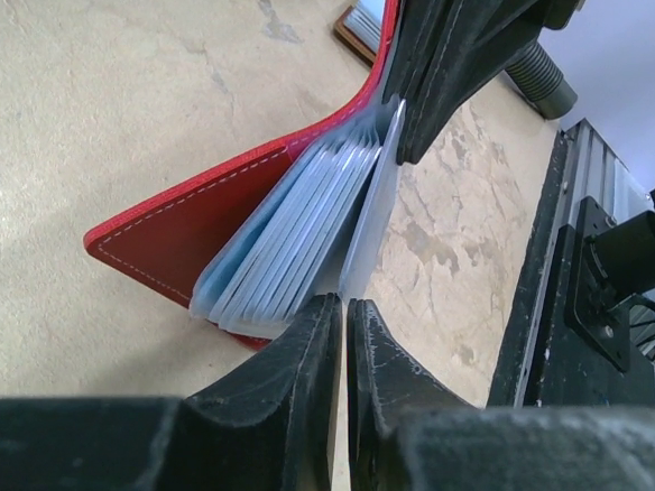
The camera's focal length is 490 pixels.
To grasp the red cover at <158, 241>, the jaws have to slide left.
